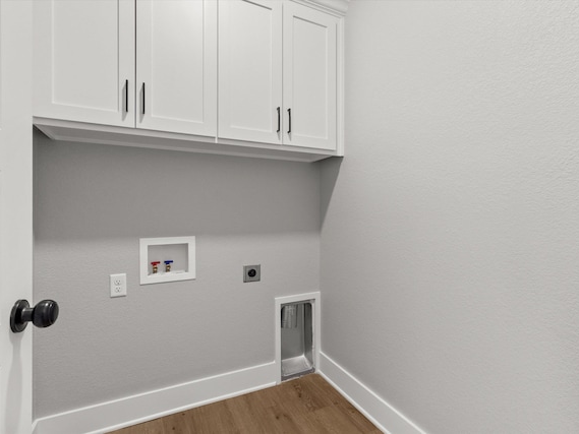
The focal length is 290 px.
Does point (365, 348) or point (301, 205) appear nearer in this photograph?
point (365, 348)

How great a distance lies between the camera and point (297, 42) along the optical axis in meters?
1.63

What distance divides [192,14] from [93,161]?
885mm

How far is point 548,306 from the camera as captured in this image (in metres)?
0.86

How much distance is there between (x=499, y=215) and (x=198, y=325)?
5.33ft

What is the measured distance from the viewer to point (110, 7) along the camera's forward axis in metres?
1.26

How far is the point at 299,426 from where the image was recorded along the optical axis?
1.52 metres

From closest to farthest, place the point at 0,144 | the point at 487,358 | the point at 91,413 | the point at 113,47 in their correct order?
the point at 0,144 → the point at 487,358 → the point at 113,47 → the point at 91,413

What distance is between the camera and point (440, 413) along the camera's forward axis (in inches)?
47.3

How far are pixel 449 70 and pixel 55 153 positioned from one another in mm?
1841

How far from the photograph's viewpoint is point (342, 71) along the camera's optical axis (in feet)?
5.77

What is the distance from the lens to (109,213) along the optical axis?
155 centimetres

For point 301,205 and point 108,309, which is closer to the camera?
point 108,309

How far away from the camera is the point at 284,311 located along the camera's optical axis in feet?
6.62

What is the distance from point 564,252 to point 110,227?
1.91 m

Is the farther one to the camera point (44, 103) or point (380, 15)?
point (380, 15)

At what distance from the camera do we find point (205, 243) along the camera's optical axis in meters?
1.75

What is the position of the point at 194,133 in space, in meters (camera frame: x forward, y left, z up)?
(1.42, 0.46, 0.41)

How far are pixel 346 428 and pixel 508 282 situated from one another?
3.74ft

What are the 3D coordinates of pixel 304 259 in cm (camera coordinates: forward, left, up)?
(202, -11, -30)

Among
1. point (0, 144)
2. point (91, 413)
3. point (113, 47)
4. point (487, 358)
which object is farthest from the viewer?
point (91, 413)

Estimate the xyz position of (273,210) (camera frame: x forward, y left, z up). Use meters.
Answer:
(1.92, 0.11, 0.04)

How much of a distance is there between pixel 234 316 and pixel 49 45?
1.60 metres
